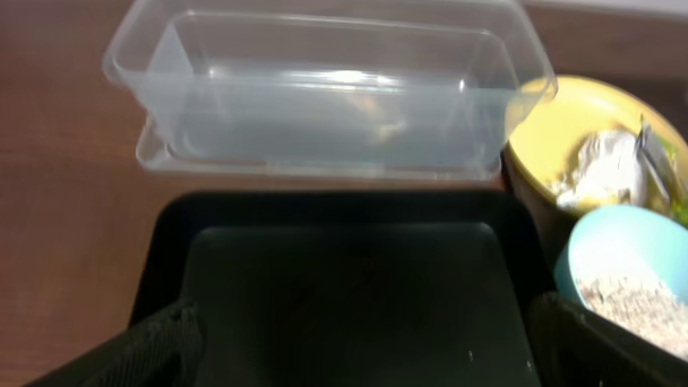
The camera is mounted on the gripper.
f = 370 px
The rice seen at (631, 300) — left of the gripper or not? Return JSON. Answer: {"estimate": false}
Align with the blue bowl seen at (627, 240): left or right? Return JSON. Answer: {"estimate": "right"}
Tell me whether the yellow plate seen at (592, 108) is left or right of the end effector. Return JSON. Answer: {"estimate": "right"}
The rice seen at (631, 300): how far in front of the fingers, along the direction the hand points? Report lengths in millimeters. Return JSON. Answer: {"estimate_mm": 134}
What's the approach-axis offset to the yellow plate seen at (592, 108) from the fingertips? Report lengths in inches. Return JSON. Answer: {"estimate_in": 12.9}
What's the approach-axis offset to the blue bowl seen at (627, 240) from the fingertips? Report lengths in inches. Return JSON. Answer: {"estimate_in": 6.5}
